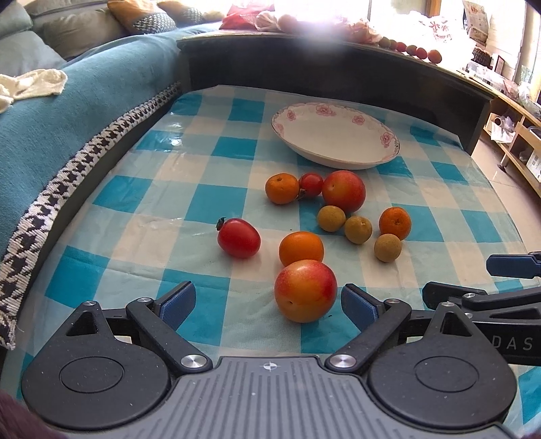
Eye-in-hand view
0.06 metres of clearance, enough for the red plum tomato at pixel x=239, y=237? Yes.
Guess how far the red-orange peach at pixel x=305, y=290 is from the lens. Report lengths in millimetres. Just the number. 156
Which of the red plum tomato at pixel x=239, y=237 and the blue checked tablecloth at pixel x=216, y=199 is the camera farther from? blue checked tablecloth
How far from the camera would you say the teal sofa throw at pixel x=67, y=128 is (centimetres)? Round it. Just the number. 18
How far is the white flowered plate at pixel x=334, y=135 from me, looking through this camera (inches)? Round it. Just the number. 14
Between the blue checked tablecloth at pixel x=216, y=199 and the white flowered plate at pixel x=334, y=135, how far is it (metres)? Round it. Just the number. 0.22
